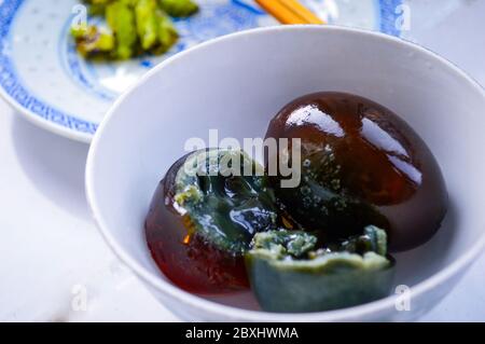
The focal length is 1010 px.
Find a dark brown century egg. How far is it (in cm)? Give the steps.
Position in the image: (359, 169)
Opposite edges: (277, 115), (439, 225)
Apparent size = √((439 − 277)² + (225 − 115)²) = 196 px
True size ≈ 5.6 cm
Depth = focal length × true size / apparent size = 1010 × 5.6 / 196 = 28.9 cm
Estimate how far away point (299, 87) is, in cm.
33.3
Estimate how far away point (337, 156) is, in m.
0.288
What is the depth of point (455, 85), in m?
0.304
